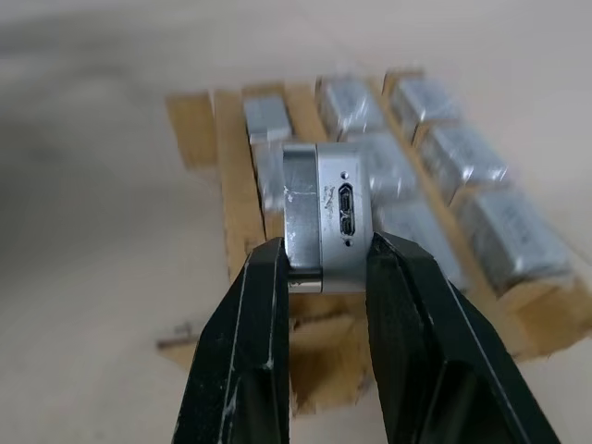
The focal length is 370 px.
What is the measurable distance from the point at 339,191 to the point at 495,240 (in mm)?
85

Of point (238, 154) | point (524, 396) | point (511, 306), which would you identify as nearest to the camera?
point (524, 396)

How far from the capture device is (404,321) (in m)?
0.066

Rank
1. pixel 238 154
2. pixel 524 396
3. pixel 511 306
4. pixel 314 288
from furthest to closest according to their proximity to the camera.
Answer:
pixel 238 154 → pixel 511 306 → pixel 314 288 → pixel 524 396

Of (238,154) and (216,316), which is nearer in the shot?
(216,316)

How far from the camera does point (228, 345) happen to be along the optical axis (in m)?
0.062

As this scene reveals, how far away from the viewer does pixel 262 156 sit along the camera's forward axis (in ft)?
0.567

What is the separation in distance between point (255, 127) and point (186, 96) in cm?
5.2

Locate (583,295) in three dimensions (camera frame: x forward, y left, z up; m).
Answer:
(0.129, -0.105, -0.027)

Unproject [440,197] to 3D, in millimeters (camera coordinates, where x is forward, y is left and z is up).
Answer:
(177, -73, 11)

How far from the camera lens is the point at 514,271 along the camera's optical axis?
0.437 ft

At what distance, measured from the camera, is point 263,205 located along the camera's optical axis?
0.525ft

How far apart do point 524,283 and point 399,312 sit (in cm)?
9.0

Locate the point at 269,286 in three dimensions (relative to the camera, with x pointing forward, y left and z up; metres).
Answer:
(0.071, 0.004, -0.013)

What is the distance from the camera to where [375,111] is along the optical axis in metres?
0.193

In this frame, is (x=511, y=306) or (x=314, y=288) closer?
(x=314, y=288)

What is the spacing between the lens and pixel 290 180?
98 millimetres

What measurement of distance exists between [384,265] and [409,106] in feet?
0.522

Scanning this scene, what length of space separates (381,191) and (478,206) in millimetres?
42

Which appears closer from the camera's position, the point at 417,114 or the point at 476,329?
the point at 476,329

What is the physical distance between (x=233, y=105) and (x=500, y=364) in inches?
7.42

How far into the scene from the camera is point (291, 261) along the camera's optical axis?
0.092 metres

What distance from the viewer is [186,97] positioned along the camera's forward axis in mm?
207
